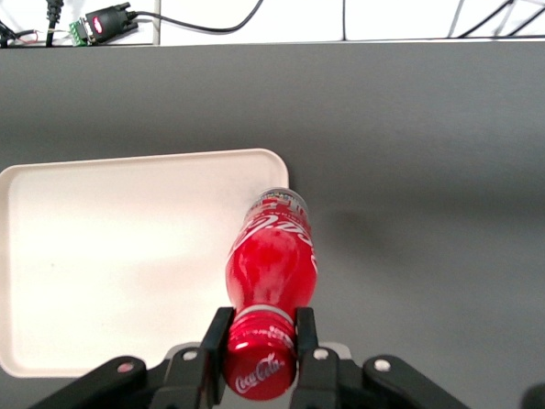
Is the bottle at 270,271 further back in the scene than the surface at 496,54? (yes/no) no
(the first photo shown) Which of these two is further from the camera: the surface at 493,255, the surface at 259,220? The surface at 493,255.
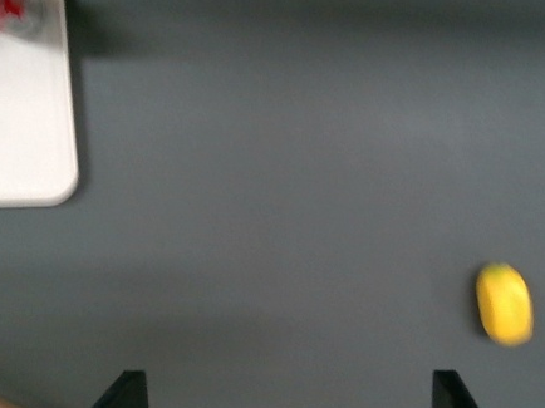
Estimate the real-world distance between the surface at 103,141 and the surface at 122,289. About 15.9 cm.
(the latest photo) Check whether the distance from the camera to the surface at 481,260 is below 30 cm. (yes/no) no
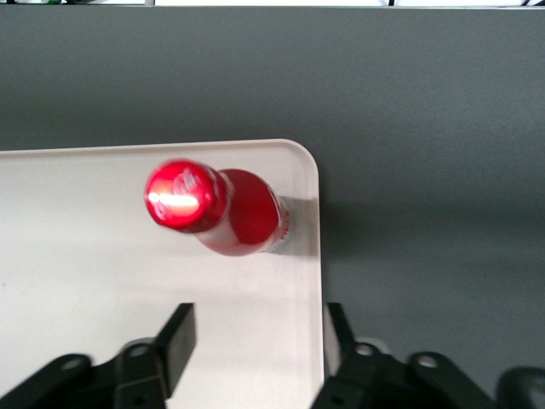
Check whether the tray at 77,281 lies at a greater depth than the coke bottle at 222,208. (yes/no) yes
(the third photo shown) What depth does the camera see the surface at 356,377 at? Roughly 8.7 cm from the viewpoint.
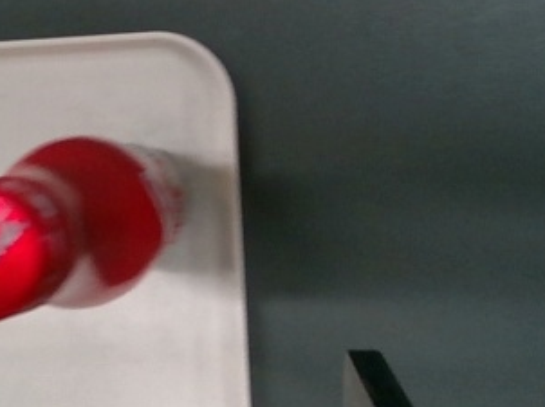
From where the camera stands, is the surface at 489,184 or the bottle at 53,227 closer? Closer: the bottle at 53,227
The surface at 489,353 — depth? It's roughly 32.9 cm from the lens.
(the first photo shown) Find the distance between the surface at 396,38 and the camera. Approximately 41.8 cm.
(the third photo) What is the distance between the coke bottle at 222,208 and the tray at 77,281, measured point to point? Best guess: 26.0 cm.
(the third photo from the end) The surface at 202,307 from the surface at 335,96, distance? Close to 26.8 cm.
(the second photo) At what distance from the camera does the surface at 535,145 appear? The surface at 535,145 sits about 49.6 cm away.
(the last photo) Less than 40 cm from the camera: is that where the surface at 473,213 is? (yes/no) yes
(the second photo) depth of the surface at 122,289 53.7 cm or so.
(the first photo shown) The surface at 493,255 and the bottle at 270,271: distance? Around 33.8 cm.
